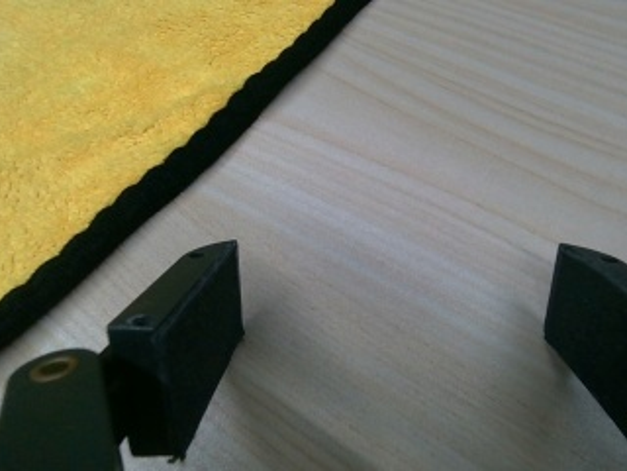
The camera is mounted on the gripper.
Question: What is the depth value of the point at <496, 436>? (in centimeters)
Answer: 8.8cm.

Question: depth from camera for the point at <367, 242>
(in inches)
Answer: 4.5in.

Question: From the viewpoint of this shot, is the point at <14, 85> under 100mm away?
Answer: No.

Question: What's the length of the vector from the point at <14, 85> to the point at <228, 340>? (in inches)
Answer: 5.0in.

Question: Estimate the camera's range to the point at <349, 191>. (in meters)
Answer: 0.123m.

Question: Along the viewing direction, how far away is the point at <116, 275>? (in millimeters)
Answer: 115mm.

